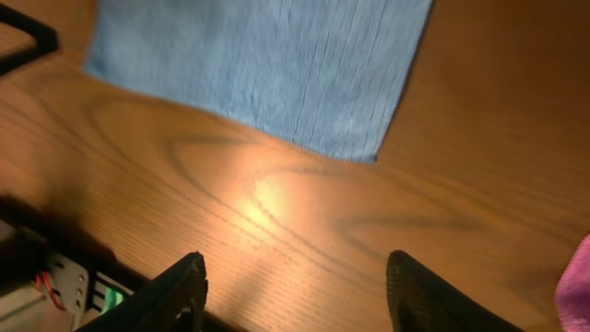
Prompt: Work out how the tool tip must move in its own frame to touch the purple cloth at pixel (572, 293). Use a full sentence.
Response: Go 198 millimetres to the right, 99 millimetres down and 83 millimetres forward.

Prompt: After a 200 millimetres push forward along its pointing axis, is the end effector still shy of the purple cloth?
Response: No

